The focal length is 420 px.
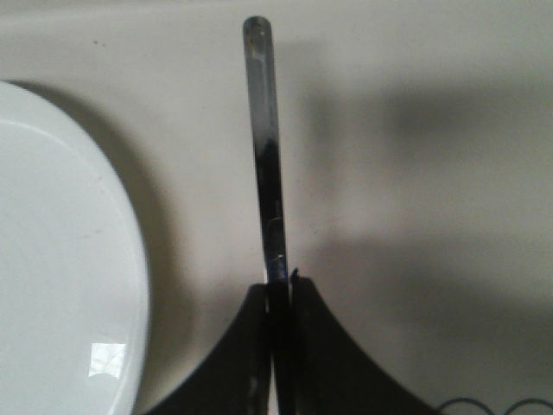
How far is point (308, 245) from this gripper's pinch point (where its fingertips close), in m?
0.049

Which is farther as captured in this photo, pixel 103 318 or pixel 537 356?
pixel 103 318

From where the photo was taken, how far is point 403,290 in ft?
0.505

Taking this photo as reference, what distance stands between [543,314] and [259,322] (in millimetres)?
111

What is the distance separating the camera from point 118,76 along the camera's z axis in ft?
0.602

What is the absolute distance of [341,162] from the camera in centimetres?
16.5

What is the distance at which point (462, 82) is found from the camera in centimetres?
16.2

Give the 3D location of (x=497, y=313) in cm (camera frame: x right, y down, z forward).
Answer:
(7.7, 4.0, 14.9)

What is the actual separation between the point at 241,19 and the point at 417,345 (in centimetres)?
14.4

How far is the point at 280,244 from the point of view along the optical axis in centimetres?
10.6

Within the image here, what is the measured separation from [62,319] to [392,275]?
0.131 metres

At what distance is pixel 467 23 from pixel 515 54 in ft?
0.070

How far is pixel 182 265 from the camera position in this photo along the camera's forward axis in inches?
6.60

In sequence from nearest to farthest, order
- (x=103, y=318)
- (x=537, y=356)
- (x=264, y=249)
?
(x=264, y=249) → (x=537, y=356) → (x=103, y=318)

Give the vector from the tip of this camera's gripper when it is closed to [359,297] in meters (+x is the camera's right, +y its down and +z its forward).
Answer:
(0.028, 0.005, 0.040)

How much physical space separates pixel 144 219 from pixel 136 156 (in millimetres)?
26

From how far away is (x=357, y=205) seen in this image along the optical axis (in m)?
0.162

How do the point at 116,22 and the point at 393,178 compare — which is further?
the point at 116,22

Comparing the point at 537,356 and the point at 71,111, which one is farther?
the point at 71,111

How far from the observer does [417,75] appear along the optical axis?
165 mm

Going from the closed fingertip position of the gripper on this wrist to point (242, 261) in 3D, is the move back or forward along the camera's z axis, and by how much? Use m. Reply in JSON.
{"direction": "forward", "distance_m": 0.048}

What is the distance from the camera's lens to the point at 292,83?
0.566 feet

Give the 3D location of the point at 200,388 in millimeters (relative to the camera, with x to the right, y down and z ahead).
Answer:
(-12, 30, 68)

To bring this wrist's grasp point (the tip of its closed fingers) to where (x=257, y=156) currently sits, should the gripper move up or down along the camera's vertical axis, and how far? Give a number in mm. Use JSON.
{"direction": "up", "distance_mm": 41}

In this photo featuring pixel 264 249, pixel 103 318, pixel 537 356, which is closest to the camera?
pixel 264 249

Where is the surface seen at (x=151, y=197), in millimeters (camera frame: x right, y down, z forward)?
(-50, 0, 174)

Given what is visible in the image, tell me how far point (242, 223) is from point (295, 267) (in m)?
0.027
